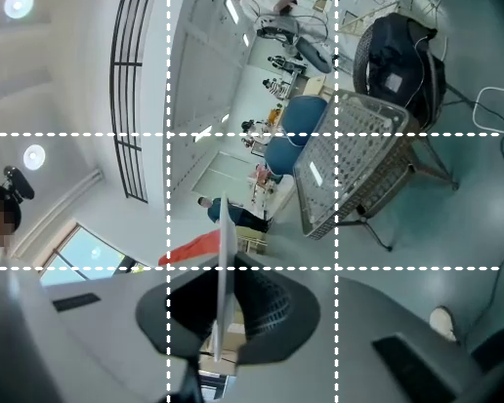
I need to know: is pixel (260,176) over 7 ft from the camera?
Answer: Yes.
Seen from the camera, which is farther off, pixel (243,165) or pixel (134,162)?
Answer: pixel (243,165)
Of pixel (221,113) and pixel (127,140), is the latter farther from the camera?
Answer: No.
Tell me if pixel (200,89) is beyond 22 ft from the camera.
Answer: No.
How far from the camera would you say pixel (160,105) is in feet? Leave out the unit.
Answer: 5.4
